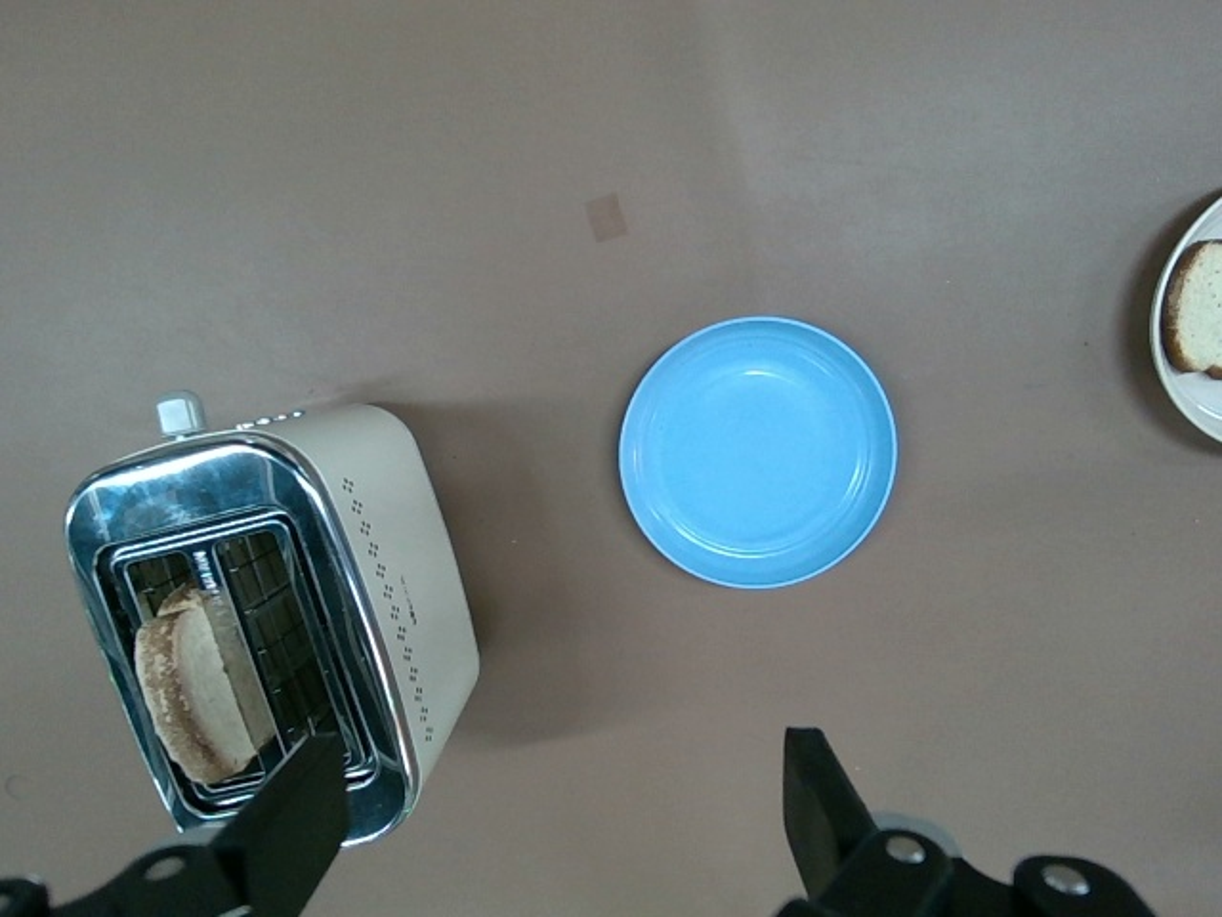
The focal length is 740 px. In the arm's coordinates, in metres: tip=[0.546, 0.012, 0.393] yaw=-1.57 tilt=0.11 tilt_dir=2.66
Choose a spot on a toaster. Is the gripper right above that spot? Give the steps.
Toaster: pixel (302, 516)
Spot straight below the gripper: (630, 452)
Gap right in the picture ≈ -0.168 m
Gap up in the picture ≈ -0.004 m
Picture right, in the arm's axes = (cos(yaw), sin(yaw)) = (cos(-1.57), sin(-1.57)) = (0.001, -1.000)
Picture up, in the arm's axes = (-sin(yaw), cos(yaw)) = (1.000, 0.001)
Move = gap right × picture right + gap up × picture up = -0.168 × (0.001, -1.000) + (-0.004) × (1.000, 0.001) = (-0.004, 0.168) m
New position = tip + move = (0.546, 0.012) + (-0.004, 0.168) = (0.542, 0.180) m
Length of the move = √((-0.004)² + 0.168²) = 0.168 m
Lined up (within 0.02 m)? 0.168 ≥ 0.02, so no
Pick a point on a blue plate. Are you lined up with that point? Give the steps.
Blue plate: pixel (757, 438)
Spot straight below the gripper: (630, 452)
Gap right in the picture ≈ 0.093 m
Gap up in the picture ≈ 0.007 m
Picture right, in the arm's axes = (cos(yaw), sin(yaw)) = (cos(-1.57), sin(-1.57)) = (0.001, -1.000)
Picture up, in the arm's axes = (-sin(yaw), cos(yaw)) = (1.000, 0.001)
Move = gap right × picture right + gap up × picture up = 0.093 × (0.001, -1.000) + 0.007 × (1.000, 0.001) = (0.007, -0.093) m
New position = tip + move = (0.546, 0.012) + (0.007, -0.093) = (0.553, -0.081) m
Length of the move = √(0.007² + (-0.093)²) = 0.093 m
Lined up (within 0.02 m)? 0.093 ≥ 0.02, so no
